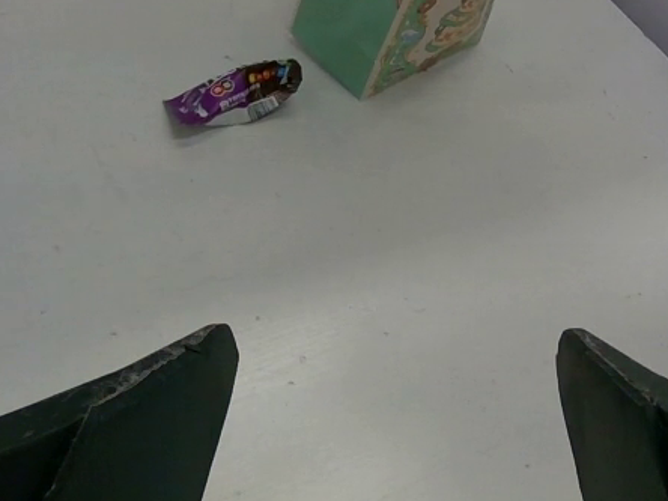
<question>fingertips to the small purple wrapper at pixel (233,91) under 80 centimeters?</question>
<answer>yes</answer>
